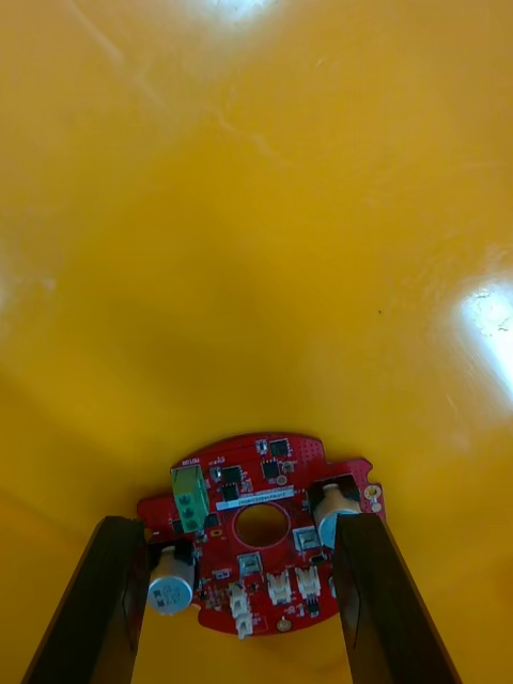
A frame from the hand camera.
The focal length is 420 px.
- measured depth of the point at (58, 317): 0.122 meters
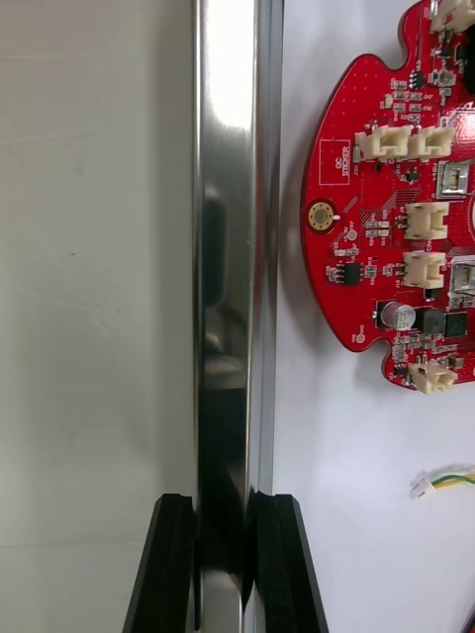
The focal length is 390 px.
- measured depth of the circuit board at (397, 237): 0.100 meters
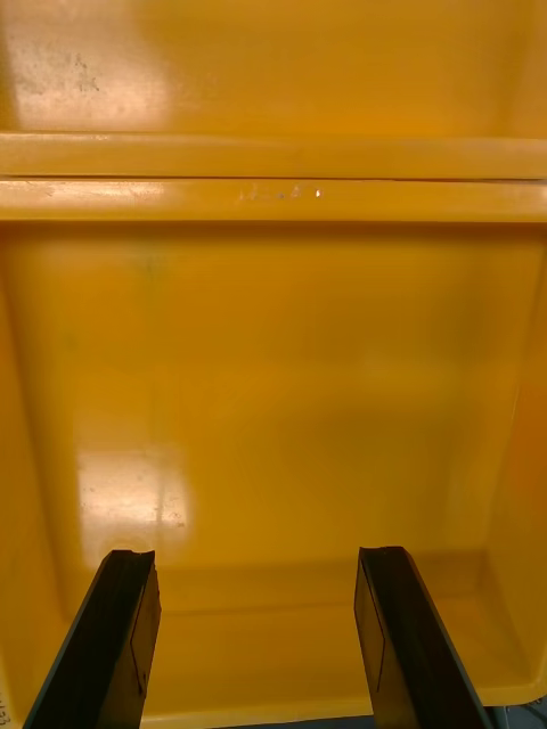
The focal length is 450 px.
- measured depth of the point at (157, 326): 0.248 meters
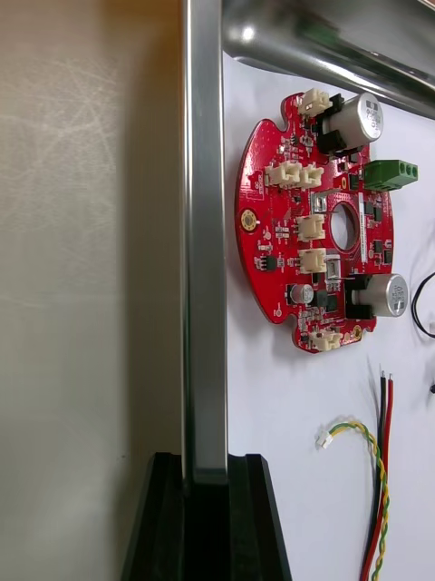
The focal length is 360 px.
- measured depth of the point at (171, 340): 0.123 meters
